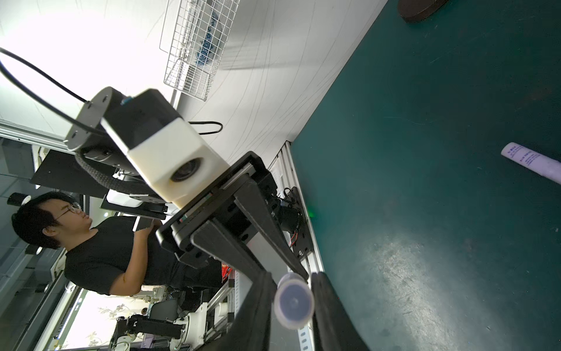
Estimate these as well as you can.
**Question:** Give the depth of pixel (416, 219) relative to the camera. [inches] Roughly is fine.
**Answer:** 12 inches.

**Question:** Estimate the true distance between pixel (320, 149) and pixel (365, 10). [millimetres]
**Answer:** 354 millimetres.

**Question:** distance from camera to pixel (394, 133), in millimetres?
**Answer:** 385 millimetres.

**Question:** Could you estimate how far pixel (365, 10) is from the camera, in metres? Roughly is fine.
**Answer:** 0.51 metres.

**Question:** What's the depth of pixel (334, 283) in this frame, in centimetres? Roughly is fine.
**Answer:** 40 centimetres.

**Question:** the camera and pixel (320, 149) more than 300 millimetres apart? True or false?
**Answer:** True.

